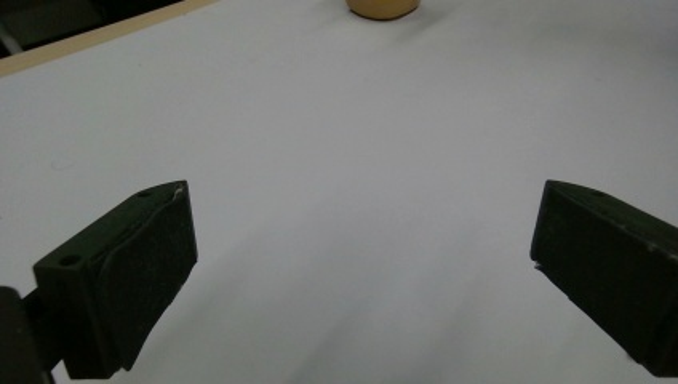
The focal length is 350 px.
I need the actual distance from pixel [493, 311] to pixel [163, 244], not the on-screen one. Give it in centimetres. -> 13 cm.
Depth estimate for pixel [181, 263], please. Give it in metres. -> 0.08 m.
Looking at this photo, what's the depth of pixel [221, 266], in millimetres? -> 155 mm.
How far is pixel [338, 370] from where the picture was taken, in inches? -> 5 in.
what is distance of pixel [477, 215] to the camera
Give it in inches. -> 7 in.
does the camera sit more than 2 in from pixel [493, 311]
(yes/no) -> Yes.
